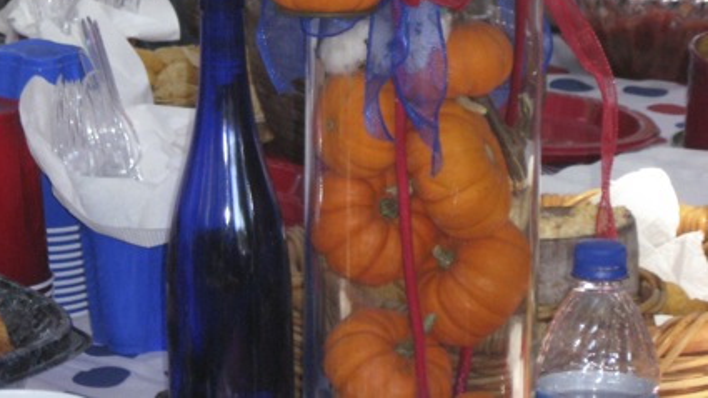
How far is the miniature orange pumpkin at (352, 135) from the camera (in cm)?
173.5
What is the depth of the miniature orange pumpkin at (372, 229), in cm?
173.0
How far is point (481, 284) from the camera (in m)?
1.728
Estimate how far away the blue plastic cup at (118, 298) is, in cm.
195.3
